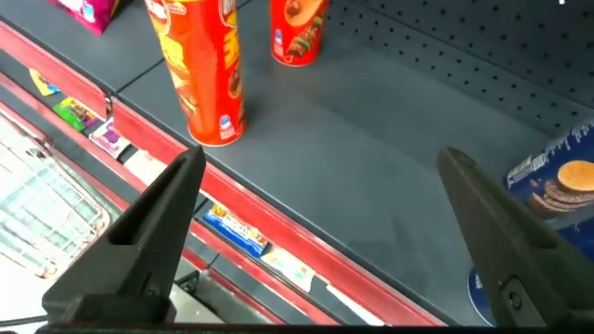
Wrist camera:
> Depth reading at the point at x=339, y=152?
Looking through the camera, the point at x=339, y=152 is about 14 in away.
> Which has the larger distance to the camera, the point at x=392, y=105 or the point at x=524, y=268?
Comparing the point at x=524, y=268 and the point at x=392, y=105, the more distant object is the point at x=392, y=105.
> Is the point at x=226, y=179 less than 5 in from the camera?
no
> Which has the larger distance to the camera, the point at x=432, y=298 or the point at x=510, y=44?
Ranking the point at x=432, y=298 and the point at x=510, y=44 by depth, the farther comes out as the point at x=510, y=44.
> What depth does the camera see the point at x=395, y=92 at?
The estimated depth of the point at x=395, y=92 from the camera is 16 in.
